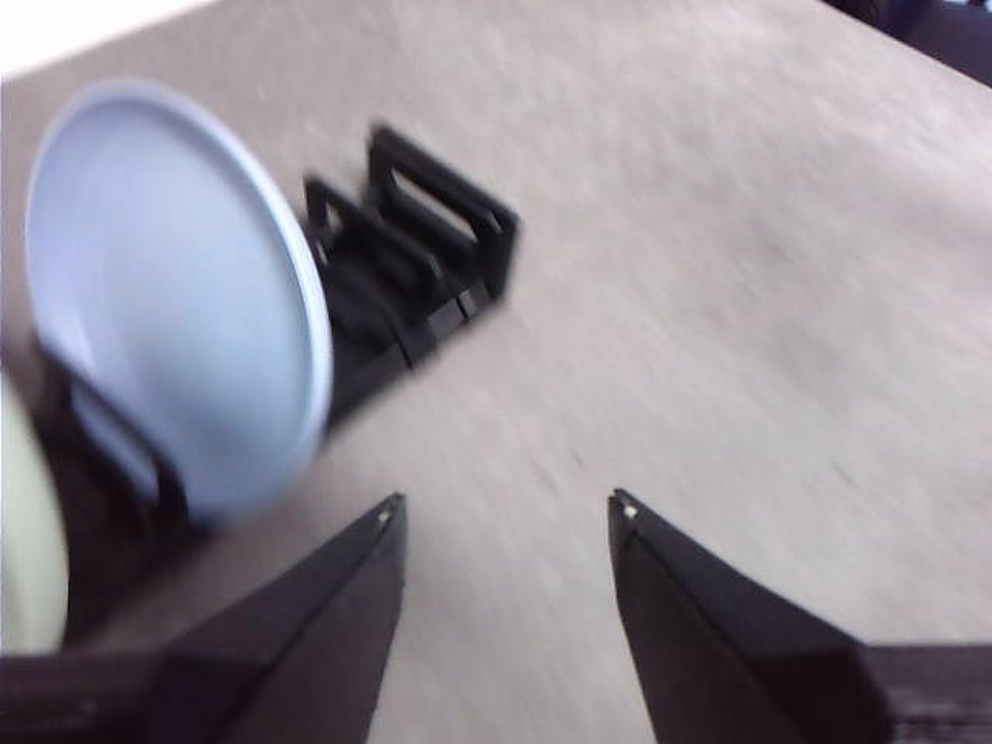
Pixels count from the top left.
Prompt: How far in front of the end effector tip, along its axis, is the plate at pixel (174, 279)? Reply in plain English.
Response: That'd be 21.5 cm.

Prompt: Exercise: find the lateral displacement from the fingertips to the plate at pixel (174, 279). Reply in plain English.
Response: I'd say 15.8 cm to the left.

